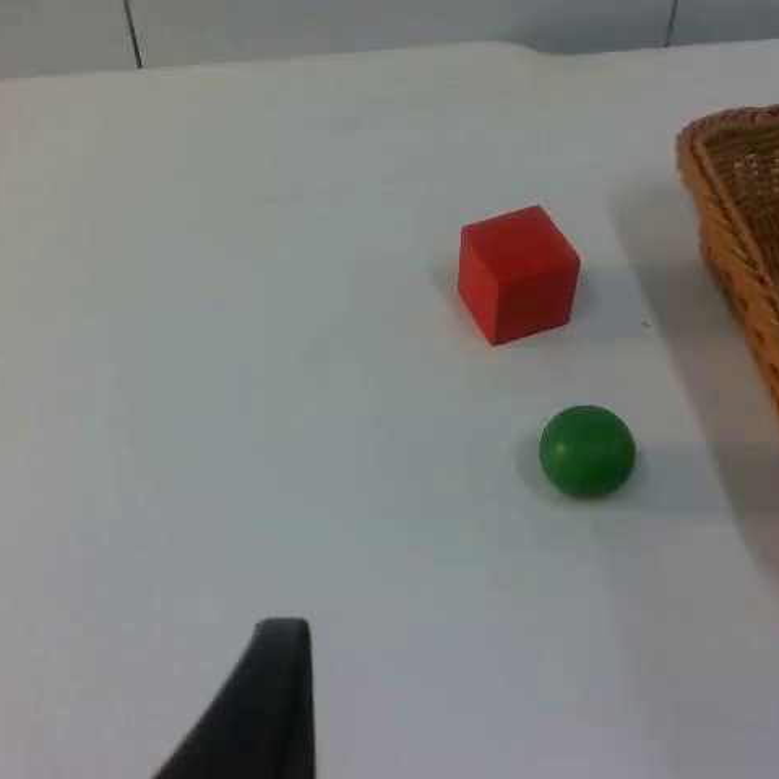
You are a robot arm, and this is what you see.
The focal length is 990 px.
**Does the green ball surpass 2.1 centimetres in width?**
Yes.

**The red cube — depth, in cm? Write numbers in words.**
Fifty-one centimetres.

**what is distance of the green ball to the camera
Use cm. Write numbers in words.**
Forty-five centimetres.

